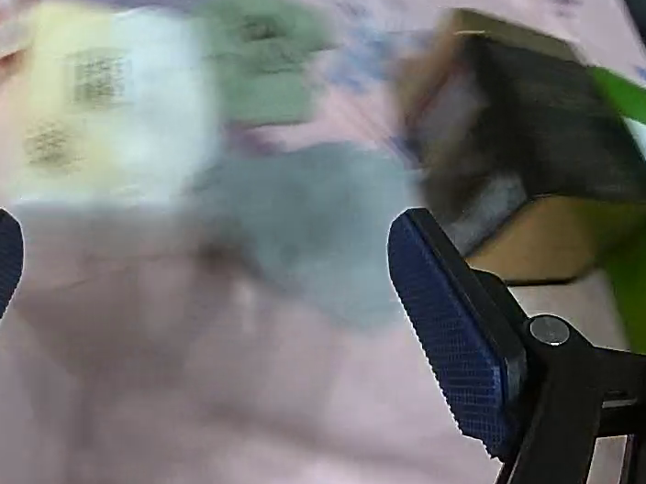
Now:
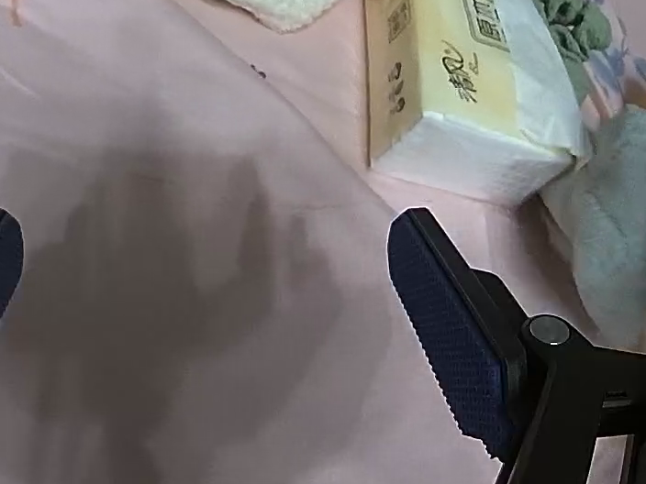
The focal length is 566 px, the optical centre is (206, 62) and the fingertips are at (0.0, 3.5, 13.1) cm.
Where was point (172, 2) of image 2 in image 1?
out of view
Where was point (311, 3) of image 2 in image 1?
out of view
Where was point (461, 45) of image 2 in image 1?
[48, 120]
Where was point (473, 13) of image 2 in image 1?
[74, 79]
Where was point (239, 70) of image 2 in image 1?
out of view
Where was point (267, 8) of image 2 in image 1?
out of view
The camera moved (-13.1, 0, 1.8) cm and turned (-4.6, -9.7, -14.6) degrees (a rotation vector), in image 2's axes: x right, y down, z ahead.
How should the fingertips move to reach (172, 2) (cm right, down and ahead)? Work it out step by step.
In image 1: out of view, so can't triangulate
Depth by eye ≈ 23.0 cm
Right of the camera = (x − centre x) × depth / focal length = (172 − 206) × 23.0 / 566 = -1.4 cm
Down from the camera = (y − centre y) × depth / focal length = (2 − 62) × 23.0 / 566 = -2.4 cm
Offset = (right, down, depth) − fingertips = (-1.4, -2.4, 23.0) − (0.0, 3.5, 13.1) = (-1.4, -5.9, 9.9) cm
Between the fingers? no
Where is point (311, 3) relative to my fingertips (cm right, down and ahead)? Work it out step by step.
In image 1: out of view, so can't triangulate
Depth by eye ≈ 25.7 cm
Right of the camera ≈ 4.9 cm
Down from the camera ≈ -2.8 cm
Offset = (right, down, depth) − fingertips = (4.9, -2.8, 25.7) − (0.0, 3.5, 13.1) = (4.9, -6.3, 12.6) cm
Between the fingers? no
